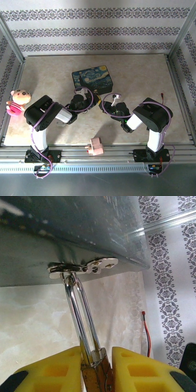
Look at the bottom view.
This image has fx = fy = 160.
To aim straight at the latch at (81, 268), how far up or down in the gripper frame should the gripper travel, in millimeters? A rough figure will do. Up by 48 mm
Estimate the left/right move needed to align the gripper with the latch at (81, 268). (Unit: millimeters) A rough figure will do. Left by 9 mm
How much farther forward along the approach axis is the latch at (81, 268) than the fingertips, in millimeters? A rough figure will do. Approx. 11 mm
